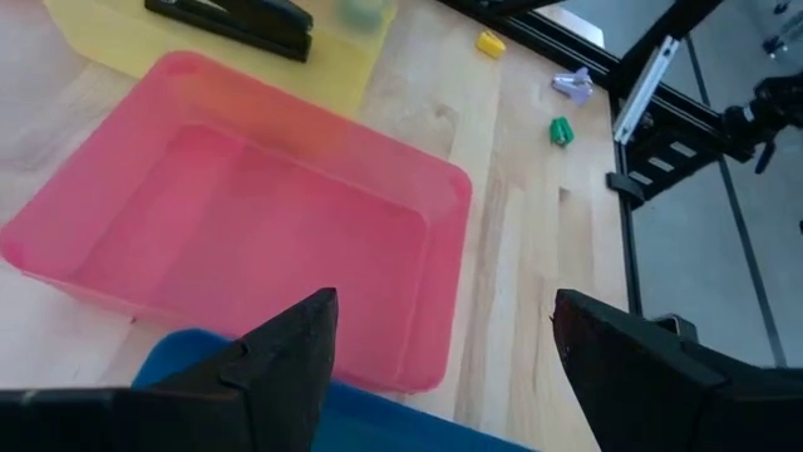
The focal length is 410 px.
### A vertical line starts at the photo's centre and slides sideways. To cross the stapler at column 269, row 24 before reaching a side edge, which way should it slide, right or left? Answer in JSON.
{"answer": "left"}

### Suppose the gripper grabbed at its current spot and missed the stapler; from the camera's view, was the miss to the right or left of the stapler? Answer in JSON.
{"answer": "right"}

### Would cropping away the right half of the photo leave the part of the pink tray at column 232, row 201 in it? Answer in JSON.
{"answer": "yes"}

